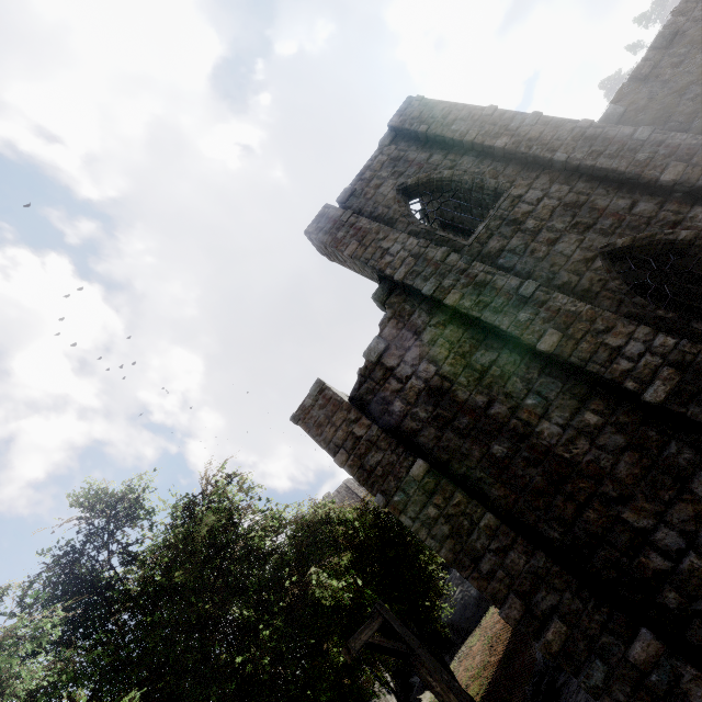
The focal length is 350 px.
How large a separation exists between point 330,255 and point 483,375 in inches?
260

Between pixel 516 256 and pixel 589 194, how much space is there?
2253 mm

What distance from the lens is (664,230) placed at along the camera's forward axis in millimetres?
7605

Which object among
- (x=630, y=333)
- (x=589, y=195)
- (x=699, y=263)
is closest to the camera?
(x=630, y=333)

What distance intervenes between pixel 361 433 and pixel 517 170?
827cm

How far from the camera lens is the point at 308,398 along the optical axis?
9.45 metres

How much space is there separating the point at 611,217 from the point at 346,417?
7823 mm

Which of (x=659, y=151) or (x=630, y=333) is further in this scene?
(x=659, y=151)

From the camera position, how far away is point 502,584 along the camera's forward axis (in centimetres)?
647

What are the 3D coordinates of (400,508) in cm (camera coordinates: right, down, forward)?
(108, 339, 757)

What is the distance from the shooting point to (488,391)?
7.93 meters

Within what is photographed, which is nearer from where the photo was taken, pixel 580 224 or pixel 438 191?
pixel 580 224

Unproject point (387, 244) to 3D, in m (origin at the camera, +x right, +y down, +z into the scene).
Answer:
(1.06, -3.07, 10.09)

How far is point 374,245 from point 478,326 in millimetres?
3896

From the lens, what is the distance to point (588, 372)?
710cm

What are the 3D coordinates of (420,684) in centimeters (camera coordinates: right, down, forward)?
(554, 2658, 2794)

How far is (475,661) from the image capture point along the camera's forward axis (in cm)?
2131

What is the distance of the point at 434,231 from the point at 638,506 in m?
7.70

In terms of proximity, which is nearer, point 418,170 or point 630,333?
point 630,333

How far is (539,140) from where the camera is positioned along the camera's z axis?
367 inches

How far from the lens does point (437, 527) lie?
23.6 feet

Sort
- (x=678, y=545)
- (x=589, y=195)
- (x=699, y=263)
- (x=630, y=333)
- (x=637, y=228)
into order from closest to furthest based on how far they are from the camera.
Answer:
(x=678, y=545) → (x=630, y=333) → (x=637, y=228) → (x=589, y=195) → (x=699, y=263)

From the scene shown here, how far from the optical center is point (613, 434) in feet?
22.2
